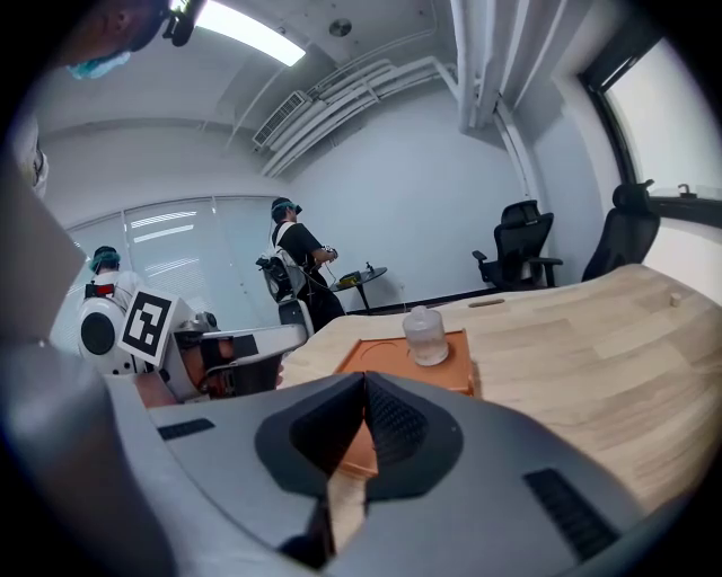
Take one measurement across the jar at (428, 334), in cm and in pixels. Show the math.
Physical size ≈ 6.2 cm
Edges: (407, 340), (445, 331)
Size in the image = sqrt((445 - 407)^2 + (340 - 331)^2) = 39 px
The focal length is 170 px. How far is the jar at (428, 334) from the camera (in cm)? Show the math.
Depth = focal length * physical size / size in the image = 170 * 6.2 / 39 = 27.0 cm
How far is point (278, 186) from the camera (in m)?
2.351
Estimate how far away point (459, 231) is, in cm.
175.8
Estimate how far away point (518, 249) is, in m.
1.006
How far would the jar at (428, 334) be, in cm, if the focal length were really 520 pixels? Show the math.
Depth = focal length * physical size / size in the image = 520 * 6.2 / 39 = 82.7 cm
